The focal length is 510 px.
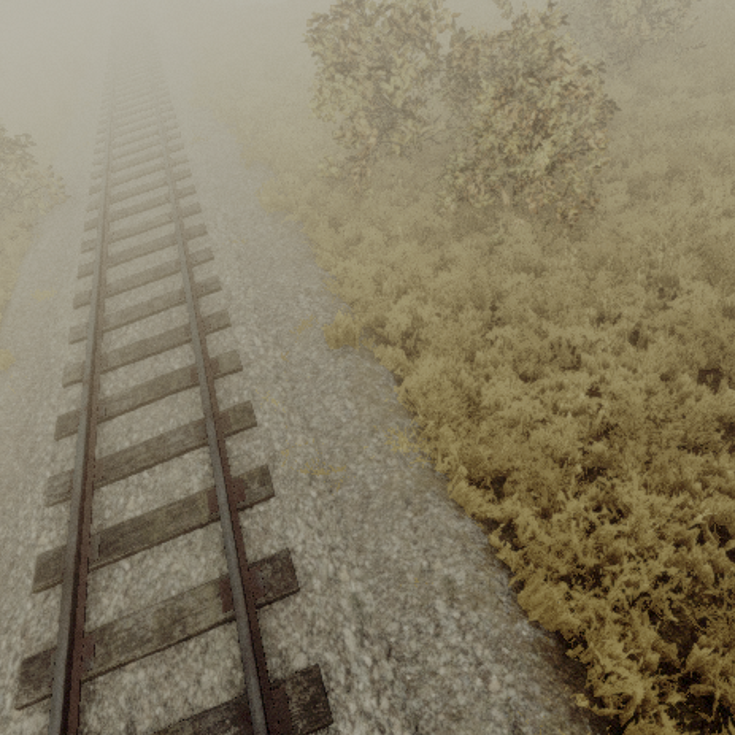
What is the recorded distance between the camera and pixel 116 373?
278 inches

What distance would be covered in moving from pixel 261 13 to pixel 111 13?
794 inches

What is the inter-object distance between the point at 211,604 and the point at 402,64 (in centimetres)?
939

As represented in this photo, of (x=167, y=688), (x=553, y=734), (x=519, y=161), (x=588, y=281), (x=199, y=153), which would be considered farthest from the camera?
(x=199, y=153)

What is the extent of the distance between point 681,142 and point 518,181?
3.69m

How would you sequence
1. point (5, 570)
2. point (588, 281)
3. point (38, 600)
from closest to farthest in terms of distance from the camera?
point (38, 600)
point (5, 570)
point (588, 281)

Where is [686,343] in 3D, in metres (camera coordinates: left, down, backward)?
(-3.72, -0.28, -6.07)

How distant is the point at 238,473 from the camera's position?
5446 mm

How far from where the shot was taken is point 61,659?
4.12 meters

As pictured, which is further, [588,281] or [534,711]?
[588,281]

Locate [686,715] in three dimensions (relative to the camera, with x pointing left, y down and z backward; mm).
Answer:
(-2443, 2671, -3949)

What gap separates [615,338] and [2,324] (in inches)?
403

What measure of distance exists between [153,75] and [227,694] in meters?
22.4

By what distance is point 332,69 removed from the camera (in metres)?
9.22

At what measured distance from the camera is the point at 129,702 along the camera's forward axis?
13.2 ft

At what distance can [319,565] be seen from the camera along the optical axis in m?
4.57

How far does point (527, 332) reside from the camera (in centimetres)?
666

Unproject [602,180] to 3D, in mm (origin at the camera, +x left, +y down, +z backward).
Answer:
(-4091, -3272, -9053)

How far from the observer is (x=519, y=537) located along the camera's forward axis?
4913 mm

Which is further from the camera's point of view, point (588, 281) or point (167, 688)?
point (588, 281)

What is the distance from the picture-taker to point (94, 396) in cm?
668

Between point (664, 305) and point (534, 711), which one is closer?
point (534, 711)

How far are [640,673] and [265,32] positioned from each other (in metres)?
27.3
